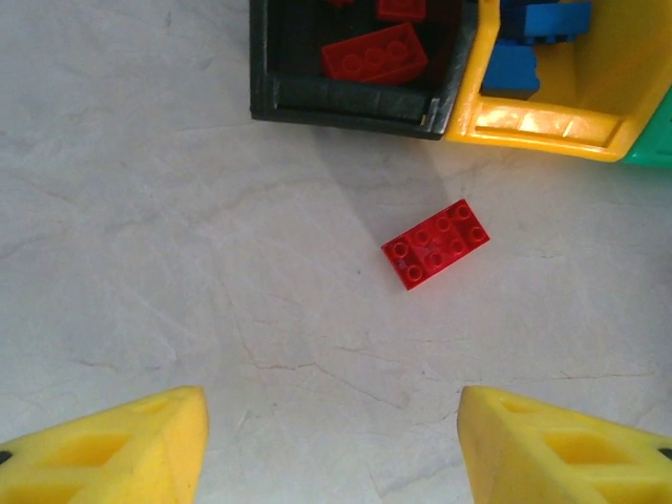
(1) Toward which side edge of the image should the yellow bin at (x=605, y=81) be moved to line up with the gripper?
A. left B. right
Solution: A
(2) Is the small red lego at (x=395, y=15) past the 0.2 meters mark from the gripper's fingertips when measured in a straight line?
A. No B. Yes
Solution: B
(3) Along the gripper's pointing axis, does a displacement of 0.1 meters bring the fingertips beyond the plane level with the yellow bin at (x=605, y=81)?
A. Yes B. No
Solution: B
